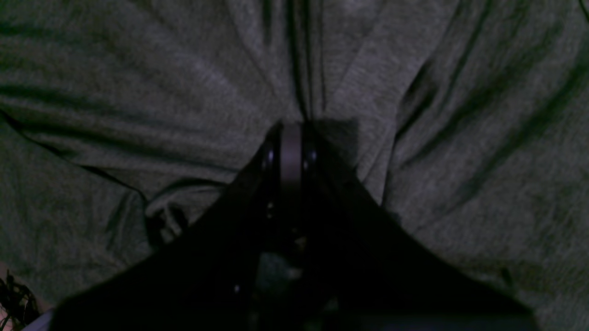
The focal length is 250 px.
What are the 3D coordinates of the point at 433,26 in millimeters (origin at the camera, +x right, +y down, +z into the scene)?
(51, -52, 93)

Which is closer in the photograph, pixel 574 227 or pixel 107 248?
pixel 574 227

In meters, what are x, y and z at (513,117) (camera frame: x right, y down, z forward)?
(0.084, -0.019, 0.096)

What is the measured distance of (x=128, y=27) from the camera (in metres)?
0.116

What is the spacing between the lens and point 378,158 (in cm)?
10.8

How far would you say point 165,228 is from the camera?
0.140m

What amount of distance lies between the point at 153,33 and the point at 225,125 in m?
0.052

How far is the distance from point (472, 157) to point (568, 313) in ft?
0.287

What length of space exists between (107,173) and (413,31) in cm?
16.4

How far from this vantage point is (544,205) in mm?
102

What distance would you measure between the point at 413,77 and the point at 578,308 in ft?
0.418

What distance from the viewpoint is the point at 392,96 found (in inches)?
3.93

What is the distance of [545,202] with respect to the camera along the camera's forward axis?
0.102 meters

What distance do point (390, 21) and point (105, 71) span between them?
132mm

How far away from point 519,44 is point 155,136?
0.158 meters

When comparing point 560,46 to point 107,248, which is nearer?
point 560,46

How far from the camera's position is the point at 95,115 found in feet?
0.421

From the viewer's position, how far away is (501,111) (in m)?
0.096

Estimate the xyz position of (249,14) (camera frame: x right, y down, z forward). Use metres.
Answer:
(-0.019, -0.062, 0.103)

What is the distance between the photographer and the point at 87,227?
0.146 m

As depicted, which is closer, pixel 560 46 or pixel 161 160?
pixel 560 46
